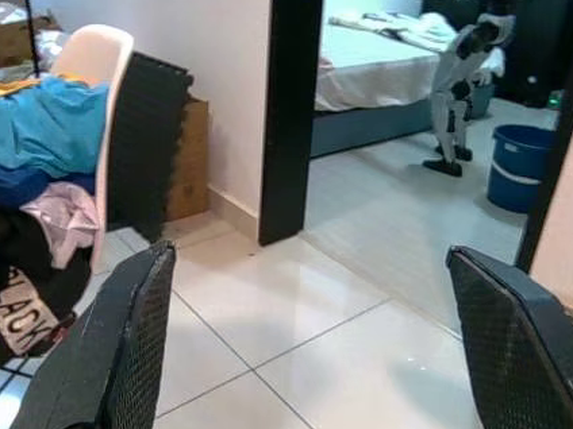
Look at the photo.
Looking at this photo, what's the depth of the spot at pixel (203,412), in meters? Roughly 1.077 m.
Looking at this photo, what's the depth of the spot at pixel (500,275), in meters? Roughly 0.093 m.
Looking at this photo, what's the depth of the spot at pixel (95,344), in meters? Roughly 0.075 m.
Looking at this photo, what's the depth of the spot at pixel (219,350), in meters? Roughly 1.246 m.
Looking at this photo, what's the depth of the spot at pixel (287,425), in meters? Roughly 1.052 m.
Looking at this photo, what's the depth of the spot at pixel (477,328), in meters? Roughly 0.097 m.
